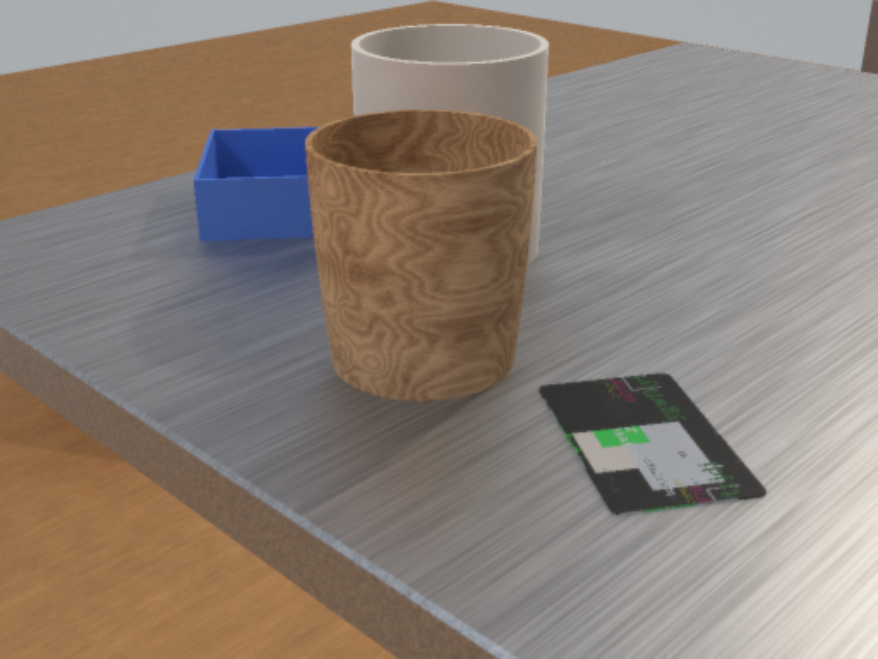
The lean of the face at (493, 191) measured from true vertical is 1 deg.
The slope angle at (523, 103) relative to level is 90 deg.
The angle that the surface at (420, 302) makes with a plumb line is 4 deg.
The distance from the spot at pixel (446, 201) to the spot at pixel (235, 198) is 212 mm.
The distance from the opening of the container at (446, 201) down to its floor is 89 mm.
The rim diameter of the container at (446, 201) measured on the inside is 82 mm.
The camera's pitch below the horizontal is 26 deg.
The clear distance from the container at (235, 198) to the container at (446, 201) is 104 mm.
